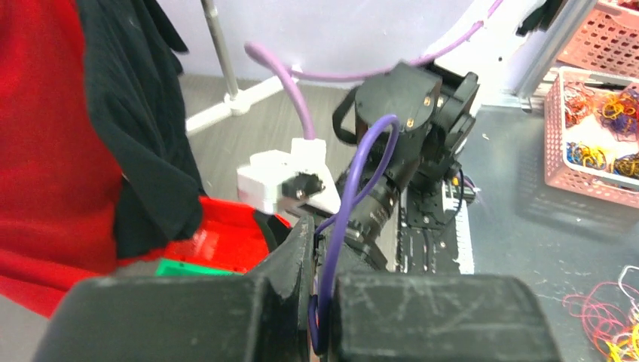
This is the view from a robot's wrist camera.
Guess how far the spot at pixel x=187, y=97 is from the lens. [cm] A rough figure will do. -> 83 centimetres
I wonder if the spot at pixel x=541, y=163 is further away from the camera than the spot at pixel x=184, y=294. -> yes
How far is the spot at pixel x=610, y=137 from me, looking through this camera? [cm] A rough figure will do. -> 71 centimetres
Give me the range from the camera to the spot at pixel x=153, y=202. [cm] A rough figure will do. -> 38 centimetres
Ranking the spot at pixel x=75, y=78 and the spot at pixel x=574, y=245 by distance from the camera, which comes out farther? -> the spot at pixel x=574, y=245
Straight-line distance, the spot at pixel x=75, y=78 to the spot at pixel x=541, y=163? [cm] A rough figure will do. -> 87 centimetres
If you measured straight from the spot at pixel x=610, y=137 to the spot at pixel x=187, y=97 with a ruler, what would you get? [cm] A rough figure will do. -> 100 centimetres
